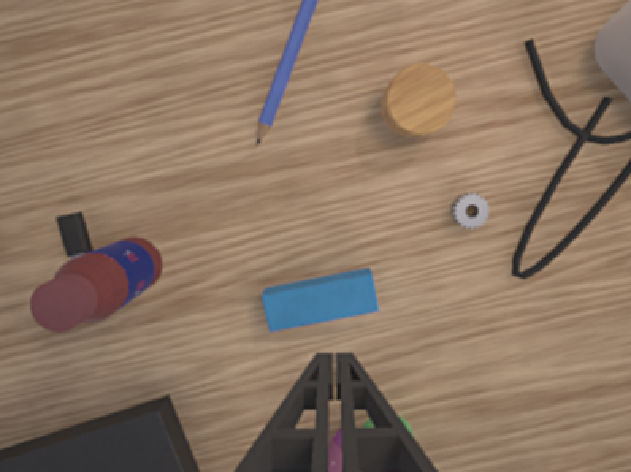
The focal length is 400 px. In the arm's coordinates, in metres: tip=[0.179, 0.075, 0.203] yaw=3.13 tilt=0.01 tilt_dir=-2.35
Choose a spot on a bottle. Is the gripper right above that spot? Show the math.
Bottle: pixel (95, 284)
Spot straight below the gripper: (331, 241)
Offset right in the picture ≈ -0.140 m
Offset up in the picture ≈ -0.009 m
Picture right, in the arm's axes = (cos(yaw), sin(yaw)) = (cos(3.13), sin(3.13)) = (-1.000, 0.012)
Picture up, in the arm's axes = (-sin(yaw), cos(yaw)) = (-0.012, -1.000)
Move = offset right × picture right + offset up × picture up = -0.140 × (-1.000, 0.012) + (-0.009) × (-0.012, -1.000) = (0.140, 0.007) m
Target = tip + move = (0.179, 0.075) + (0.140, 0.007) = (0.319, 0.082) m
Distance to move = √(0.140² + 0.007²) = 0.140 m
Lined up (within 0.02 m)? 0.140 ≥ 0.02, so no
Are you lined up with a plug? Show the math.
Plug: pixel (73, 235)
Spot straight below the gripper: (331, 241)
Offset right in the picture ≈ -0.192 m
Offset up in the picture ≈ 0.009 m
Picture right, in the arm's axes = (cos(yaw), sin(yaw)) = (cos(3.13), sin(3.13)) = (-1.000, 0.012)
Picture up, in the arm's axes = (-sin(yaw), cos(yaw)) = (-0.012, -1.000)
Move = offset right × picture right + offset up × picture up = -0.192 × (-1.000, 0.012) + 0.009 × (-0.012, -1.000) = (0.192, -0.011) m
Target = tip + move = (0.179, 0.075) + (0.192, -0.011) = (0.371, 0.064) m
Distance to move = √(0.192² + (-0.011)²) = 0.192 m
Lined up (within 0.02 m)? 0.192 ≥ 0.02, so no
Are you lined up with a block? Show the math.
Block: pixel (319, 300)
Spot straight below the gripper: (331, 241)
Offset right in the picture ≈ -0.010 m
Offset up in the picture ≈ -0.040 m
Picture right, in the arm's axes = (cos(yaw), sin(yaw)) = (cos(3.13), sin(3.13)) = (-1.000, 0.012)
Picture up, in the arm's axes = (-sin(yaw), cos(yaw)) = (-0.012, -1.000)
Move = offset right × picture right + offset up × picture up = -0.010 × (-1.000, 0.012) + (-0.040) × (-0.012, -1.000) = (0.010, 0.040) m
Target = tip + move = (0.179, 0.075) + (0.010, 0.040) = (0.189, 0.115) m
Distance to move = √(0.010² + 0.040²) = 0.041 m
Lined up (within 0.02 m)? 0.041 ≥ 0.02, so no
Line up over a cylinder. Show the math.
Cylinder: pixel (419, 100)
Spot straight below the gripper: (331, 241)
Offset right in the picture ≈ 0.062 m
Offset up in the picture ≈ 0.103 m
Picture right, in the arm's axes = (cos(yaw), sin(yaw)) = (cos(3.13), sin(3.13)) = (-1.000, 0.012)
Picture up, in the arm's axes = (-sin(yaw), cos(yaw)) = (-0.012, -1.000)
Move = offset right × picture right + offset up × picture up = 0.062 × (-1.000, 0.012) + 0.103 × (-0.012, -1.000) = (-0.063, -0.102) m
Target = tip + move = (0.179, 0.075) + (-0.063, -0.102) = (0.116, -0.027) m
Distance to move = √((-0.063)² + (-0.102)²) = 0.120 m
Lined up already (within 0.02 m)? 0.120 ≥ 0.02, so no
